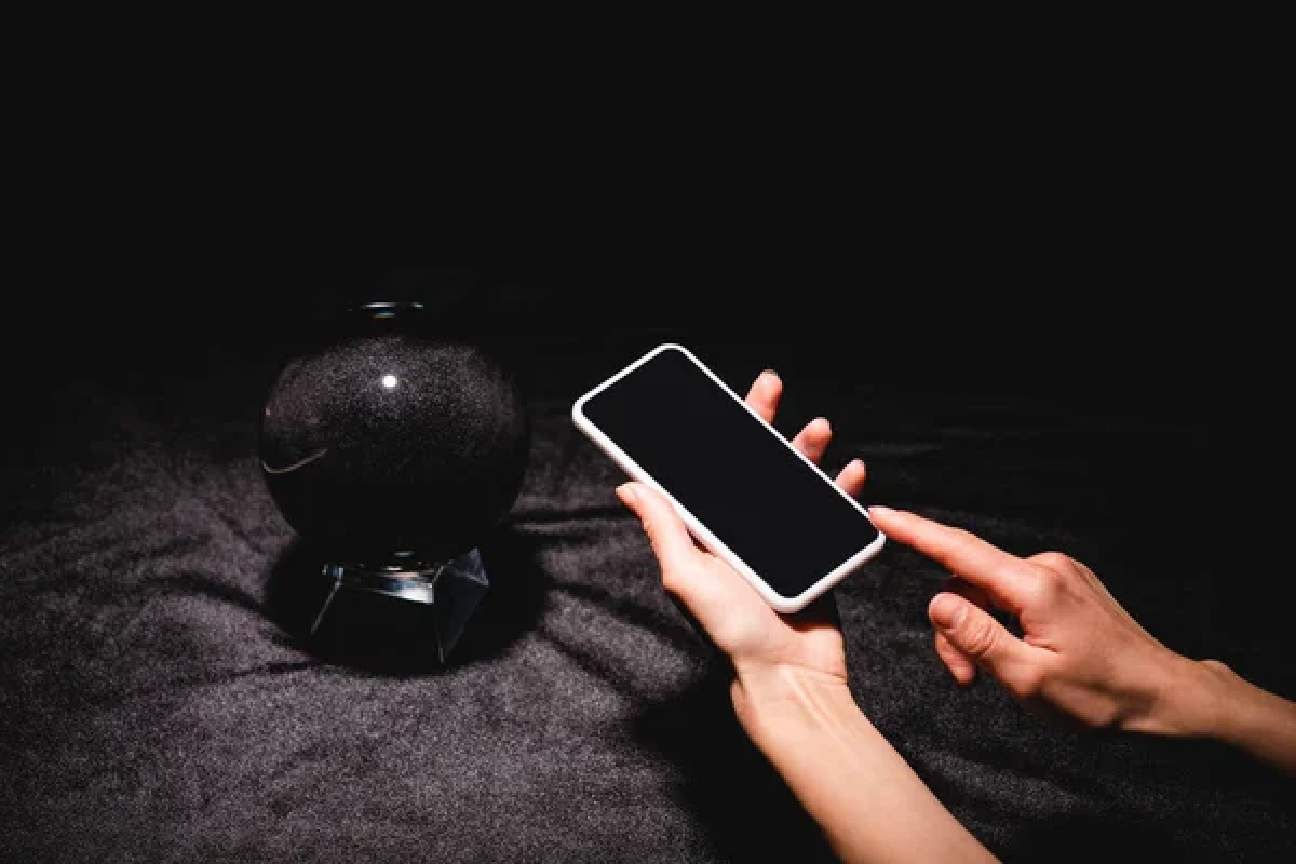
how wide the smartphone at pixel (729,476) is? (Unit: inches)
Close to 2.4 inches.

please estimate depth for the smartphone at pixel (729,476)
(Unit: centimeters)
It's 60.3 centimeters away.

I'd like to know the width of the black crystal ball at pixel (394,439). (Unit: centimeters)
Roughly 12.4 centimeters.

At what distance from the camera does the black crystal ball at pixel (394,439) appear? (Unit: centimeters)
Estimated at 58.5 centimeters.

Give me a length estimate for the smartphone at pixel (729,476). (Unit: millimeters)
close to 145 millimeters

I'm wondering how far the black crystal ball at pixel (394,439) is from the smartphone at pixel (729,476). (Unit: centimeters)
They're about 15.6 centimeters apart.

